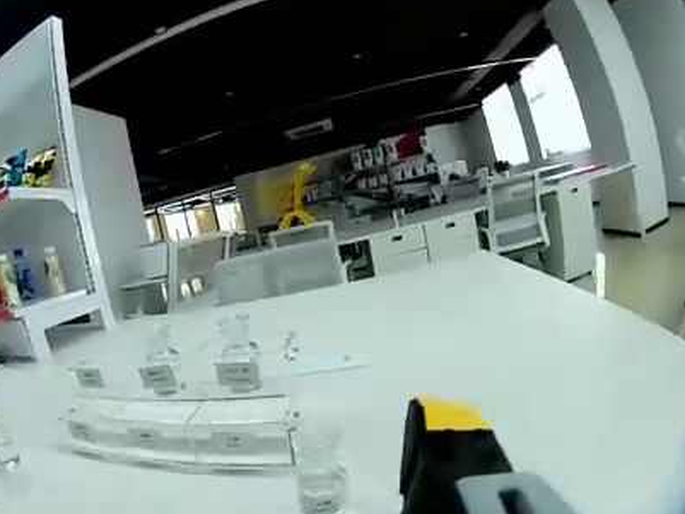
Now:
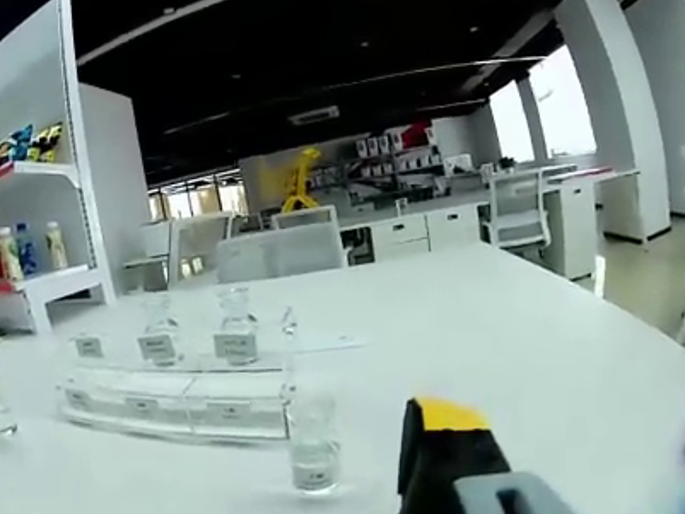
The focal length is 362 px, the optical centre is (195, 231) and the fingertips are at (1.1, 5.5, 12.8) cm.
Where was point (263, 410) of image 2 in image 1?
[268, 437]
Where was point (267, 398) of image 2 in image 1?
[271, 424]
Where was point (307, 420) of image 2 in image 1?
[313, 449]
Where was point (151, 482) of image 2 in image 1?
[156, 512]
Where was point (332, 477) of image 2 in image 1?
[339, 503]
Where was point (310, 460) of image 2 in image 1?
[316, 487]
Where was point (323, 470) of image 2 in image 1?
[330, 497]
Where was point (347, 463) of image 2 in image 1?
[354, 488]
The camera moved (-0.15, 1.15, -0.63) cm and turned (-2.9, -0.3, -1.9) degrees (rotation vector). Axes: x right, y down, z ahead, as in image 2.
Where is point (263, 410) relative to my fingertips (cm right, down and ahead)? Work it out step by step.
Same point in image 1: (268, 437)
Lens distortion: too large to triangulate
Depth ≈ 34.6 cm
Right of the camera ≈ 7.2 cm
Down from the camera ≈ 19.1 cm
From the fingertips = (right, down, depth) − fingertips = (7.2, 19.1, 34.6) − (1.1, 5.5, 12.8) = (6.1, 13.6, 21.8) cm
Between the fingers? no
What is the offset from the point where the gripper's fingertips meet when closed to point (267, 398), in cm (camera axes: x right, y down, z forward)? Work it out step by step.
Same point in image 1: (271, 424)
Lens distortion: too large to triangulate
Depth ≈ 35.2 cm
Right of the camera ≈ 7.6 cm
Down from the camera ≈ 18.0 cm
From the fingertips = (right, down, depth) − fingertips = (7.6, 18.0, 35.2) − (1.1, 5.5, 12.8) = (6.5, 12.5, 22.4) cm
Between the fingers? no
